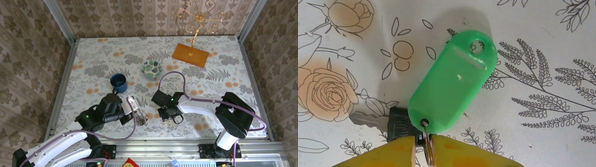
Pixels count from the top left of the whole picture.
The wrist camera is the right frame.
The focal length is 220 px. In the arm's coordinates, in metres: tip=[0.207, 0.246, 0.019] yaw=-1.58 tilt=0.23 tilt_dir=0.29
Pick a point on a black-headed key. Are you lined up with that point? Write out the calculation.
Black-headed key: at (397, 125)
Spot straight below the gripper: (424, 139)
Offset right in the image ~ -0.012 m
Offset up in the image ~ 0.006 m
Image right, in the arm's axes = (cos(yaw), sin(yaw)) = (cos(-1.58), sin(-1.58)) = (-0.009, -1.000)
Image up, in the arm's axes = (-sin(yaw), cos(yaw)) = (1.000, -0.009)
Move = offset right * image right + offset up * image up = -0.012 * (-0.009, -1.000) + 0.006 * (1.000, -0.009) = (0.006, 0.012) m
Goal = tip + move = (0.207, 0.246) + (0.006, 0.012) = (0.213, 0.258) m
Length of the move = sqrt(0.006**2 + 0.012**2) = 0.013 m
Lined up (within 0.02 m)? 0.013 < 0.02, so yes
